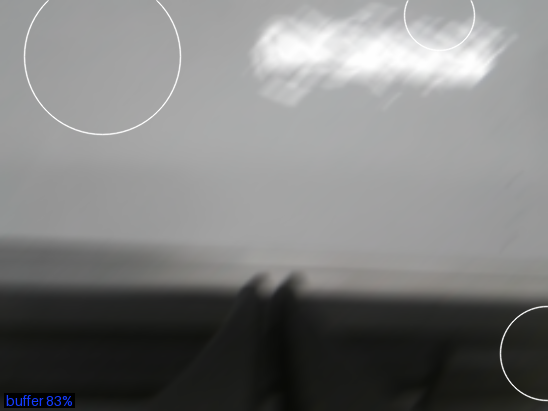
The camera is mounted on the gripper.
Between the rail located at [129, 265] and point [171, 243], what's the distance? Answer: 2.0 centimetres
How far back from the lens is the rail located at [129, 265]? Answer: 17.1 centimetres
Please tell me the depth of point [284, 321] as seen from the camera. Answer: 9.0 centimetres
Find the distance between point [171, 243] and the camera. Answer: 18.4 centimetres
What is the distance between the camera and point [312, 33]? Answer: 20.9 centimetres
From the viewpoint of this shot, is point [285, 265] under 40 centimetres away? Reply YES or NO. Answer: YES
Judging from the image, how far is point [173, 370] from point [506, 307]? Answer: 15.3 centimetres
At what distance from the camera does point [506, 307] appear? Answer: 19.5 centimetres
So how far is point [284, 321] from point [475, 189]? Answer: 15.3 centimetres
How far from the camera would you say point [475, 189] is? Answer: 20.6 centimetres
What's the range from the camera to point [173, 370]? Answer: 18.8 centimetres
